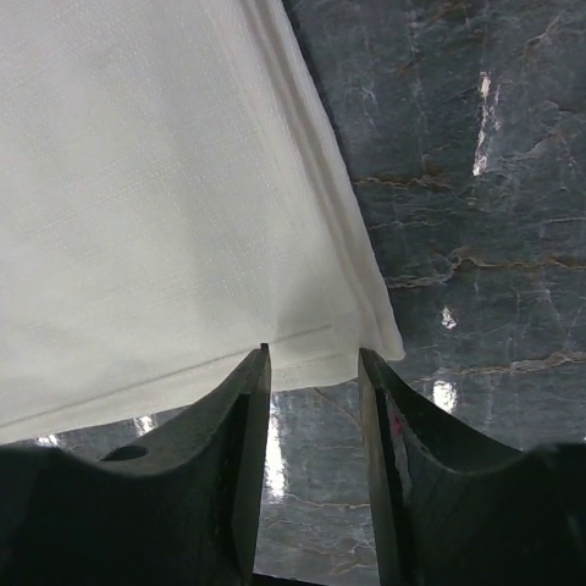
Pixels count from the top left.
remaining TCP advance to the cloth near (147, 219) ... 0.035 m
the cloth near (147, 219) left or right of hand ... Left
